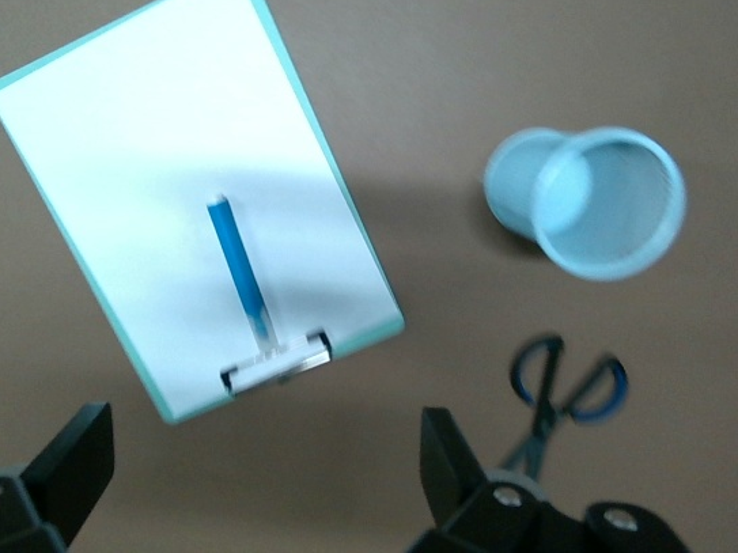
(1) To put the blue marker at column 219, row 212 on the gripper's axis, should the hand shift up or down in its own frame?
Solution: Up.
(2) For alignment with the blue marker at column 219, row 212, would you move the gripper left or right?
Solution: Left.
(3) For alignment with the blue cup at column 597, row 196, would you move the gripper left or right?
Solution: Right.
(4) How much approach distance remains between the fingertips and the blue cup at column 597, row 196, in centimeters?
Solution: 23.1 cm.
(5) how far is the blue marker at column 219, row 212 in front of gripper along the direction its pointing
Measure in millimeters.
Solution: 245 mm.
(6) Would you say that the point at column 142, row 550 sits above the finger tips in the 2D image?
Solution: No.
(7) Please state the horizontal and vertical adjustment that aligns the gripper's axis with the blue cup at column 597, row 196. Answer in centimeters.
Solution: 23.0 cm to the right and 5.8 cm up.
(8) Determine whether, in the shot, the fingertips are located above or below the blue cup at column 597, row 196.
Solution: Below.
